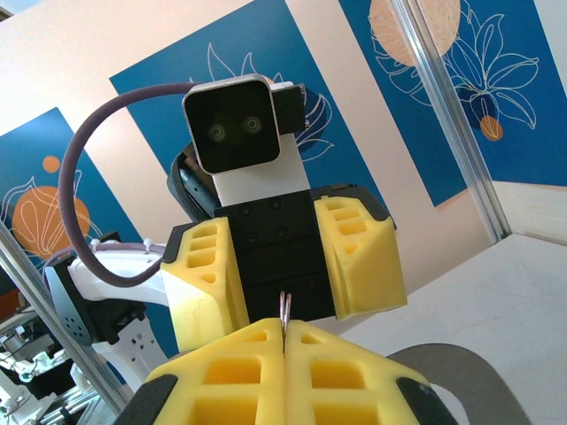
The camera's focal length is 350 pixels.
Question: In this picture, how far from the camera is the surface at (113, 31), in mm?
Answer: 713 mm

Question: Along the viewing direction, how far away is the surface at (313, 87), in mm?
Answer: 784 mm

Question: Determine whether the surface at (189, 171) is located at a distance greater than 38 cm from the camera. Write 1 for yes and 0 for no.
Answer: 0

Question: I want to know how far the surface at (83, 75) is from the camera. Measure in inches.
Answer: 28.3 in

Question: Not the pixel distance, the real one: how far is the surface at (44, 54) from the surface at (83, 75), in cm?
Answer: 8.1 cm

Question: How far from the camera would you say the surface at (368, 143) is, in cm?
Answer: 81.7 cm

